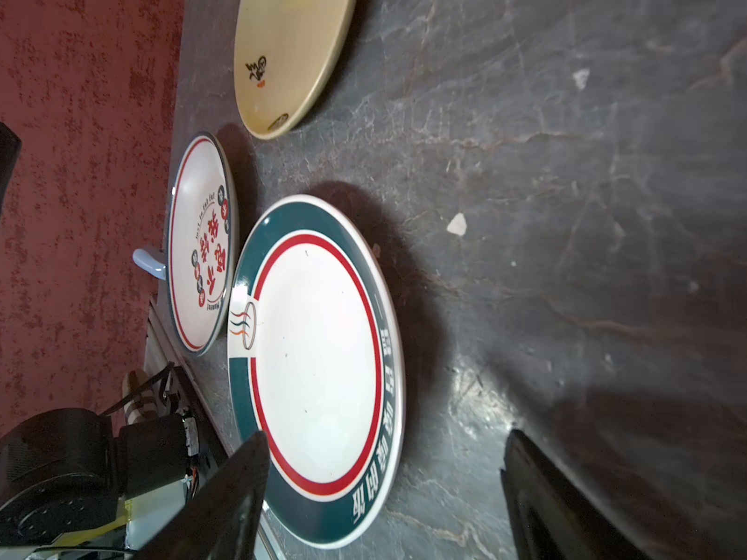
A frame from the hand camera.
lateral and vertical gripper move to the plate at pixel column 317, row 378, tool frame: Left: 3.7 centimeters and down: 5.2 centimeters.
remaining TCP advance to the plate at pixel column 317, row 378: 8.2 centimeters.
